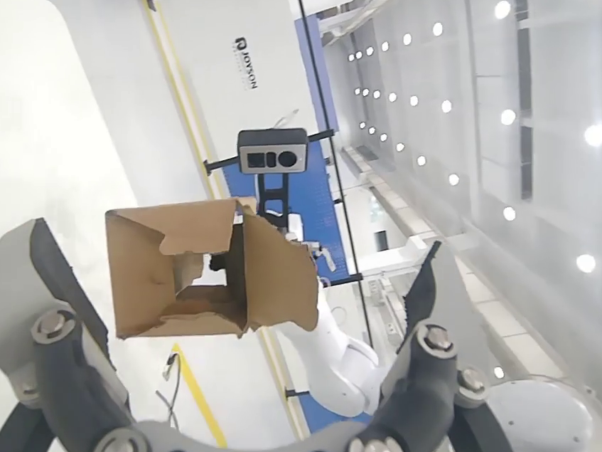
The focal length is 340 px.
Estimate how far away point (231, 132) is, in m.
3.07
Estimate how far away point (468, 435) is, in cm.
7.2
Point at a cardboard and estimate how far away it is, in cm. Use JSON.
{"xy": [167, 293], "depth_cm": 22.2}
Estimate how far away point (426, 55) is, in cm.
626.8
